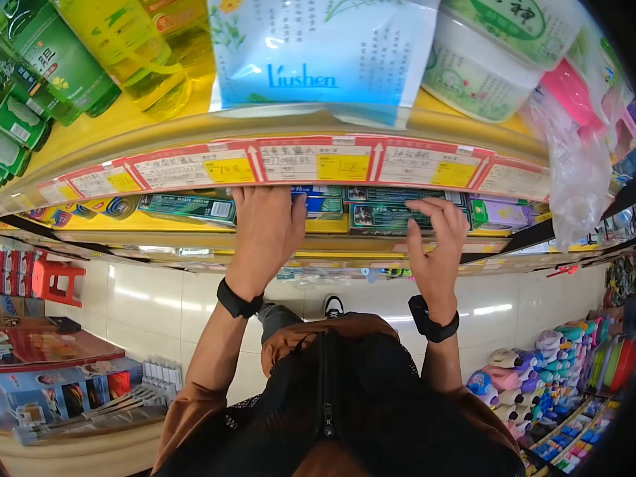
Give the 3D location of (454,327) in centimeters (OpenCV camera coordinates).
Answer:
(20.9, 13.3, 31.1)

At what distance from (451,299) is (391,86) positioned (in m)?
0.304

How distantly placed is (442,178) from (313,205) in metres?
0.239

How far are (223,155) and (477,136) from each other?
5.83 inches

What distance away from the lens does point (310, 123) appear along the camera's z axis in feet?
0.378

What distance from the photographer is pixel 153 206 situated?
0.347 metres

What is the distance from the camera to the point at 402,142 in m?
0.119

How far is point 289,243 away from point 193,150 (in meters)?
0.177

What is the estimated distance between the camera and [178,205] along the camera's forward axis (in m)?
0.341

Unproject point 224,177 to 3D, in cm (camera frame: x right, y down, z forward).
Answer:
(-5.9, -3.9, 14.4)

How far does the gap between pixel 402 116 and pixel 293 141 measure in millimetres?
61

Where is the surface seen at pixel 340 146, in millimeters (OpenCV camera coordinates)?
(13, -49, 123)

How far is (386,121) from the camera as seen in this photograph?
0.384 feet

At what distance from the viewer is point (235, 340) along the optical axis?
29.0 cm

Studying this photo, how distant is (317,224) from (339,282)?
78.9cm

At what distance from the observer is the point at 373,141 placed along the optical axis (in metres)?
0.120

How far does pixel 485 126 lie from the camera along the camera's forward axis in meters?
0.107

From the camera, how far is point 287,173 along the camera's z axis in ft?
0.468
